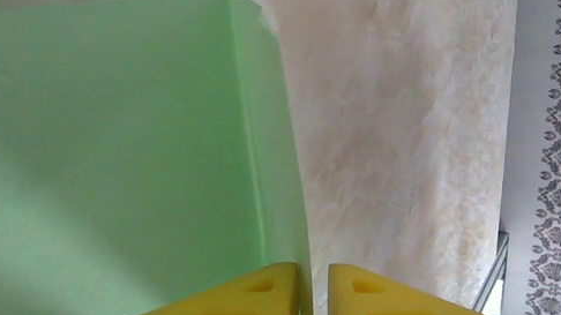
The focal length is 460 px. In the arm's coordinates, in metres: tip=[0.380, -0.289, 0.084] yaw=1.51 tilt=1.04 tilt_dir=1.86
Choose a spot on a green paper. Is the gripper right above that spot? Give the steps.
Green paper: at (124, 174)
Spot straight below the gripper: (122, 221)
Error right in the picture ≈ 0.001 m
Error up in the picture ≈ 0.013 m
Picture right, in the arm's axes = (cos(yaw), sin(yaw)) = (cos(1.51), sin(1.51)) = (0.061, 0.998)
Picture up, in the arm's axes = (-sin(yaw), cos(yaw)) = (-0.998, 0.061)
Move = error right × picture right + error up × picture up = 0.001 × (0.061, 0.998) + 0.013 × (-0.998, 0.061) = (-0.013, 0.002) m
New position = tip + move = (0.380, -0.289) + (-0.013, 0.002) = (0.367, -0.287) m
Length of the move = √((-0.013)² + 0.002²) = 0.013 m
Lined up (within 0.02 m)? 0.013 < 0.02, so yes
